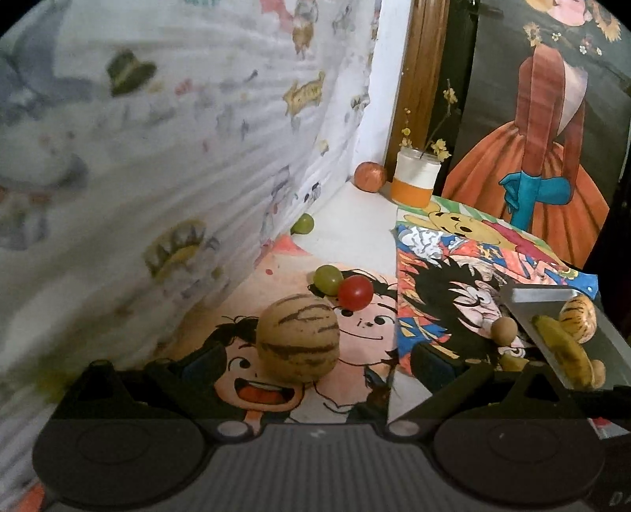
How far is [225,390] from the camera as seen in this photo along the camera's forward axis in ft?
0.502

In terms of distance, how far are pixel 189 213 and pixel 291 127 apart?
0.104 meters

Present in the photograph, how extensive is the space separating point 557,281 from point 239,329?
1.417ft

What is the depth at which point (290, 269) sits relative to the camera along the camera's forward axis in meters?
0.265

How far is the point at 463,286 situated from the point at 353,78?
278 millimetres

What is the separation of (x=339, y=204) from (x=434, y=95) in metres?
0.329

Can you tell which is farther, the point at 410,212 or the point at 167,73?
the point at 410,212

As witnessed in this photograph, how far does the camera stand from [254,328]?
7.88 inches

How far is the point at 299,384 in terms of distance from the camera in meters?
0.170

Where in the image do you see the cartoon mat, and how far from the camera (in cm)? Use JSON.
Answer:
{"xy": [276, 394], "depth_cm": 16.0}

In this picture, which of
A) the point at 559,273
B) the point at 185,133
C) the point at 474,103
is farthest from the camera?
the point at 474,103

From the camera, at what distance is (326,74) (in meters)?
0.197

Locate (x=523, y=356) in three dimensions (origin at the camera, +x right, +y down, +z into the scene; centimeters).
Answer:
(19.1, 7.8, 21.5)

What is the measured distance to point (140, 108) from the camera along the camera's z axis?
0.067 metres

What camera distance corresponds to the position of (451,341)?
0.222 m

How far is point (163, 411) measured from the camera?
61 mm

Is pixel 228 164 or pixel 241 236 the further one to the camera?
pixel 241 236

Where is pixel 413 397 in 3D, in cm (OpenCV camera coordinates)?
(6.0, 7.8, 16.5)

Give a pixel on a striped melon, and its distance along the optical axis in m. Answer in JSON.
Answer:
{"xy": [299, 339], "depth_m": 0.147}
